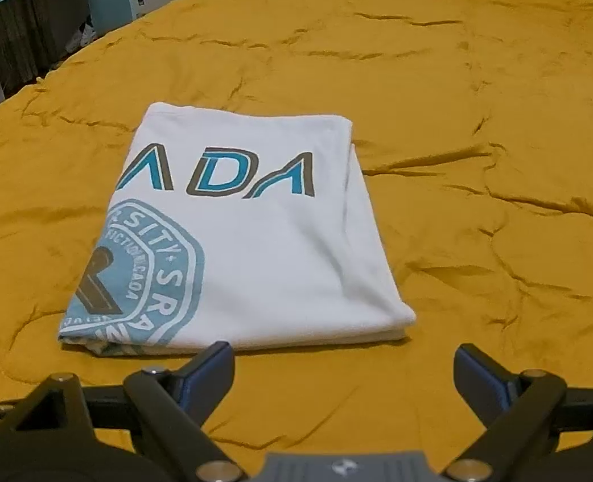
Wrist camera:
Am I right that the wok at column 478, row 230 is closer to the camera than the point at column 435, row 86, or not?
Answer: wok not visible
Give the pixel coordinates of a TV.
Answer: not found
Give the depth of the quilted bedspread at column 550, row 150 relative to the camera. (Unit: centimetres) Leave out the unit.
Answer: 49.2
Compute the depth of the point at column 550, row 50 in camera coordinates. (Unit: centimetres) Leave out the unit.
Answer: 83.6
